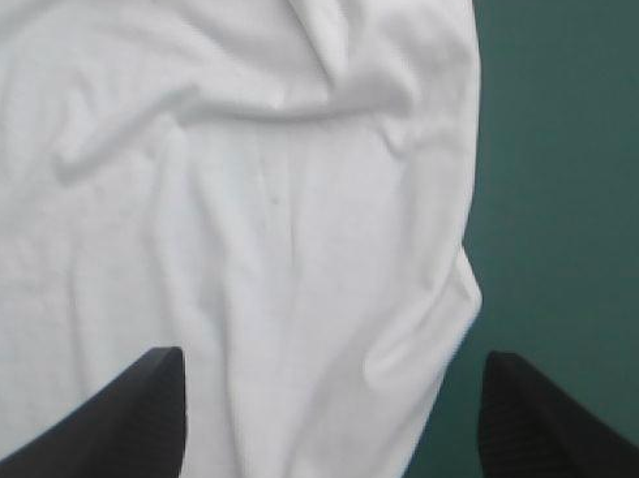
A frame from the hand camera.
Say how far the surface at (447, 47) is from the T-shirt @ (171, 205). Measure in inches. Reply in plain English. Taking depth into account, the surface at (447, 47) and the T-shirt @ (171, 205) are 7.0 inches apart.
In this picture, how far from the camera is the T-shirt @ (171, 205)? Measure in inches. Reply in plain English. The range from the camera to the T-shirt @ (171, 205) is 14.4 inches.
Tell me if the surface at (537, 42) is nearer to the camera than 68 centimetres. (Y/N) Y
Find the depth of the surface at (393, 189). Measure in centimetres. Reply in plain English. The distance between the lens and the surface at (393, 189) is 34.8 centimetres.
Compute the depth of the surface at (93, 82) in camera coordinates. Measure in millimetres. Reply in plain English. The depth of the surface at (93, 82) is 384 millimetres.
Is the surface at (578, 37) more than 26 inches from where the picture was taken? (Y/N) N
